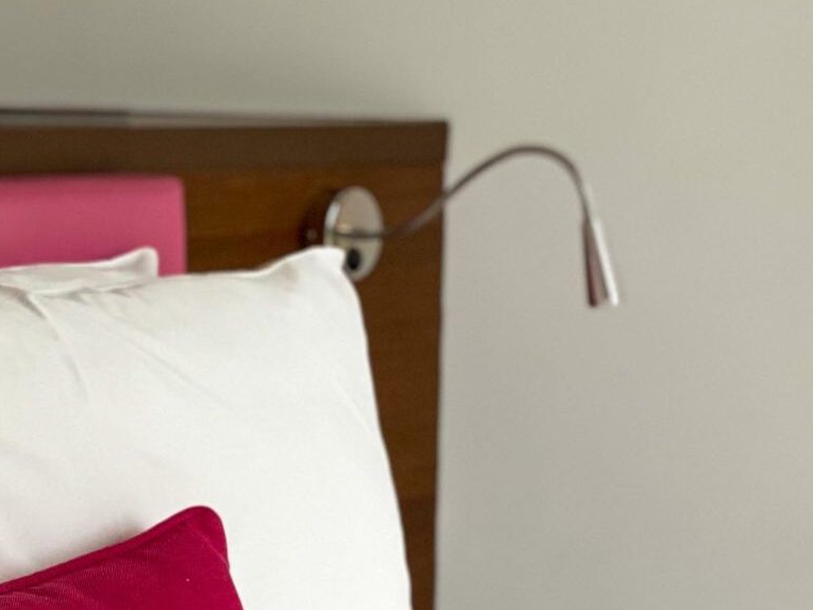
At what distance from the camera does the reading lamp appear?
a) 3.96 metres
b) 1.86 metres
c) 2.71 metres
c

